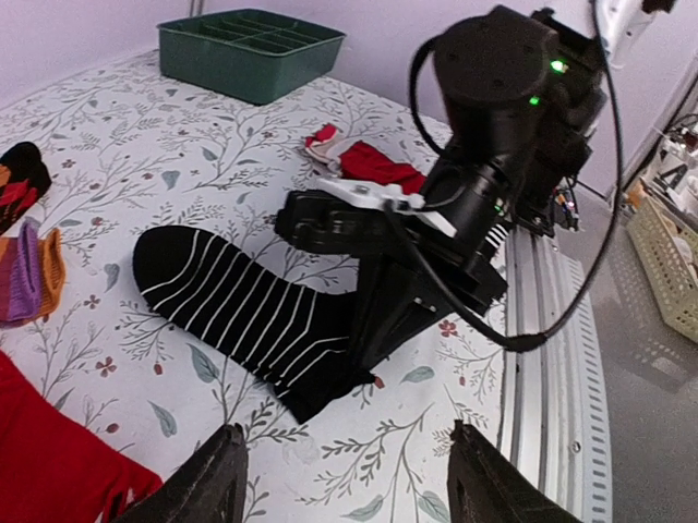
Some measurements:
Of the surface at (x=264, y=220) and the surface at (x=254, y=367), the more distant from the viewpoint is the surface at (x=264, y=220).
Depth comparison of the surface at (x=313, y=409) and the surface at (x=67, y=469): the farther is the surface at (x=313, y=409).
From the lens, the surface at (x=144, y=314) is about 9.1 inches away.
Looking through the camera, the surface at (x=169, y=274) is about 9.6 inches away.
The 3D distance between the surface at (x=313, y=409) and the surface at (x=254, y=367) comes to 1.8 inches.
From the viewpoint of this photo, the surface at (x=212, y=248) is 10.4 inches away.
